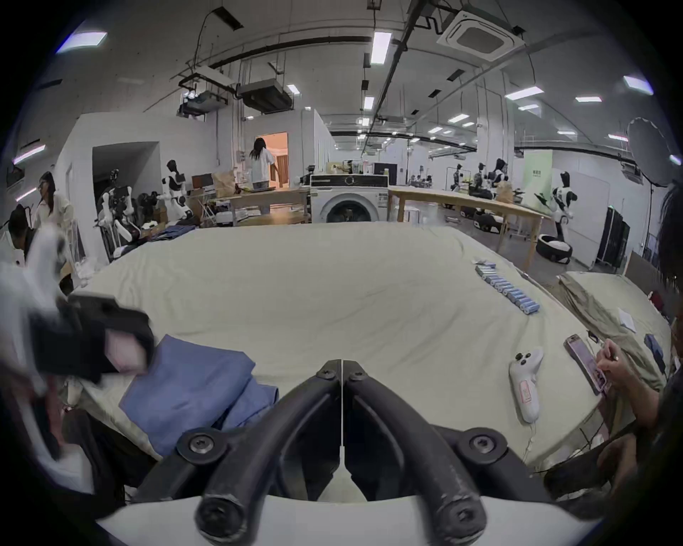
Comparing the spot at 252,191 with the spot at 390,278, the nearer to the camera is the spot at 390,278.
By my estimate, the spot at 284,159 is 573.5cm from the camera.
Relative to the camera, the spot at 395,294 sits at a depth of 44.8cm.
Looking at the spot at 186,328 and the spot at 405,240, what sits nearer the lens is the spot at 186,328.
The estimated depth of the spot at 444,403 from the camera is 20.8cm.
In the real scene, the spot at 284,159 and the spot at 252,191 are separated by 518.1cm, point to point.
